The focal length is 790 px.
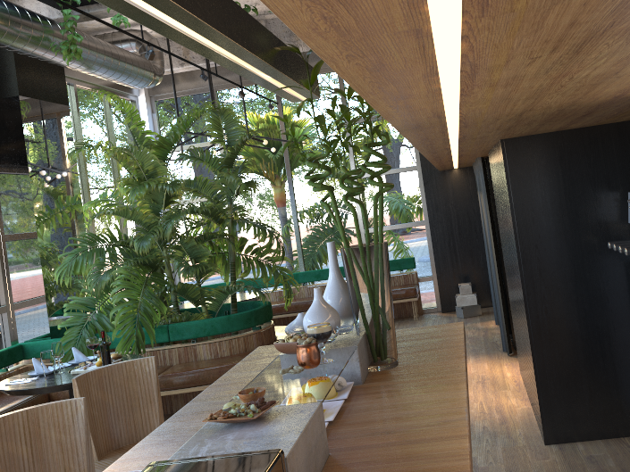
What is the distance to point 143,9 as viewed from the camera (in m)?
2.00

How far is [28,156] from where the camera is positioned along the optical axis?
803cm

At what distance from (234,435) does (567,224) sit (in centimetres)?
357

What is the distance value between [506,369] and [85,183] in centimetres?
567

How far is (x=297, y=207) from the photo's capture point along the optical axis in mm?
11887

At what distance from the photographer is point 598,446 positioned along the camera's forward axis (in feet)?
16.5

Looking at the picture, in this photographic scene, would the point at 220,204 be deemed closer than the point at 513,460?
No

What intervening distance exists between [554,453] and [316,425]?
3.33 metres

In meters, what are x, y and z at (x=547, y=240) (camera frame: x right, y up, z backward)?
(1.52, -0.03, -5.13)

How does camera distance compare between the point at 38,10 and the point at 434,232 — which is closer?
the point at 38,10

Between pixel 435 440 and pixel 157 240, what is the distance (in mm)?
5981

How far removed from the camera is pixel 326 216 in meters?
11.8

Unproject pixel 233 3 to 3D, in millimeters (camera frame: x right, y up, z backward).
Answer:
(-266, 760, -2560)

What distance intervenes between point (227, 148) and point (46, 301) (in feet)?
7.67

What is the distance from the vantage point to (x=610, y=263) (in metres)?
5.06

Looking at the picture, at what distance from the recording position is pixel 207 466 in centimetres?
180

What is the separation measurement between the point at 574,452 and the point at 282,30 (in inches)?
296

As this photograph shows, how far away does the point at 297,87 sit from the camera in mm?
3623

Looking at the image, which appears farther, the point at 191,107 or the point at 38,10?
the point at 191,107

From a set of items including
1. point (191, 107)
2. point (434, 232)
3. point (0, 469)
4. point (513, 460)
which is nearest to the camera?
point (0, 469)

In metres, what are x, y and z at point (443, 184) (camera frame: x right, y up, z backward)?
(1.84, 0.74, -11.26)

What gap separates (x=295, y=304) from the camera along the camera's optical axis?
11292mm

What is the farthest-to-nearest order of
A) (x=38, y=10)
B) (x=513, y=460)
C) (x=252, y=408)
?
(x=38, y=10), (x=513, y=460), (x=252, y=408)
